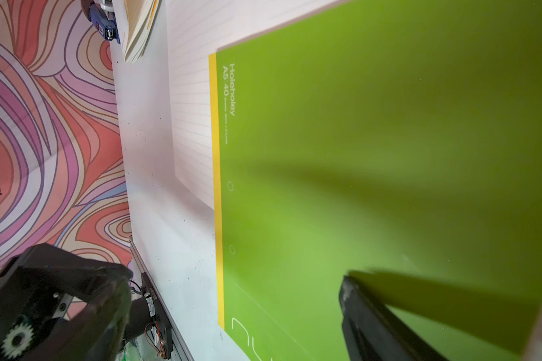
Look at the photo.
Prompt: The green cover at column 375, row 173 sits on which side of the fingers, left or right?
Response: Pretty sure it's right.

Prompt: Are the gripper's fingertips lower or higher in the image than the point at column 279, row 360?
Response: In the image, the gripper's fingertips appear higher than the point at column 279, row 360.

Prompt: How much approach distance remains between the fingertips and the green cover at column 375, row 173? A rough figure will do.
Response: Roughly 1 centimetre.

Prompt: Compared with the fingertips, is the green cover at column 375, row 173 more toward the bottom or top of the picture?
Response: The green cover at column 375, row 173 is closer to the top edge than the fingertips.

